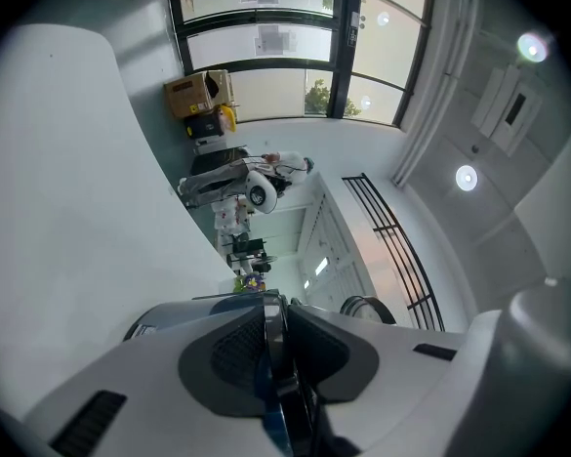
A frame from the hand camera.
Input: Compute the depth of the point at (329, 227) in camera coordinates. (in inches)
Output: 153.6 inches
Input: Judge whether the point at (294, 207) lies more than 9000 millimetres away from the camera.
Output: no
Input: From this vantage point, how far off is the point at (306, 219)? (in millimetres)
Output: 5002 millimetres
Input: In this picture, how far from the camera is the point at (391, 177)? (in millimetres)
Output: 3894 millimetres
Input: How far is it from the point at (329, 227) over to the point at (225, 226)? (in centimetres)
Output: 261.7 centimetres
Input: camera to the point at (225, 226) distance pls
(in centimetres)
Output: 278.4 centimetres
